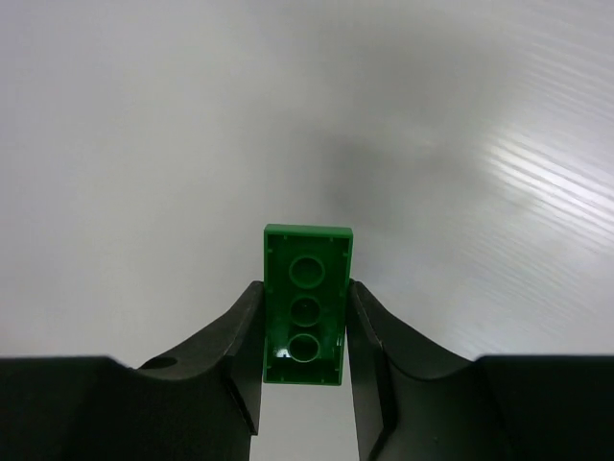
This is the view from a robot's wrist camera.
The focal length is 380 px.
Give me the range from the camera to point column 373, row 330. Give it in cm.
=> ~9.5 cm
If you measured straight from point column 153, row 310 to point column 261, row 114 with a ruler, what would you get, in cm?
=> ~16.9 cm
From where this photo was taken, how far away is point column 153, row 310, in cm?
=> ~28.2 cm
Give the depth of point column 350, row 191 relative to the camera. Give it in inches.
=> ~8.2 in
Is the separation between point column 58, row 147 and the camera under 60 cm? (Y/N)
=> Y
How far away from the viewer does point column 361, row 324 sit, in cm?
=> ~10.6 cm
